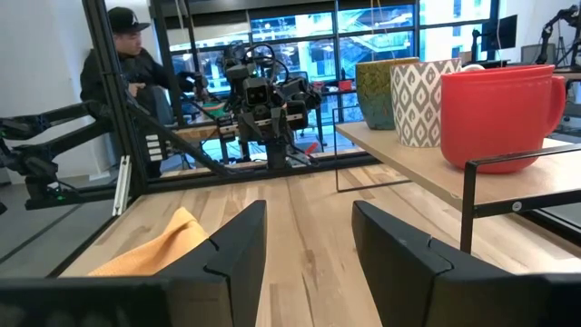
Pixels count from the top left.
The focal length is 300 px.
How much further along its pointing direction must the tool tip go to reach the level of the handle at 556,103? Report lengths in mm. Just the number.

168

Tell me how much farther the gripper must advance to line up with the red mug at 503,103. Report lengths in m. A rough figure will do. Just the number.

0.14

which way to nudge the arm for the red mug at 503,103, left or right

right

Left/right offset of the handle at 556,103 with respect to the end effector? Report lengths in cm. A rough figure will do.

23 to the right

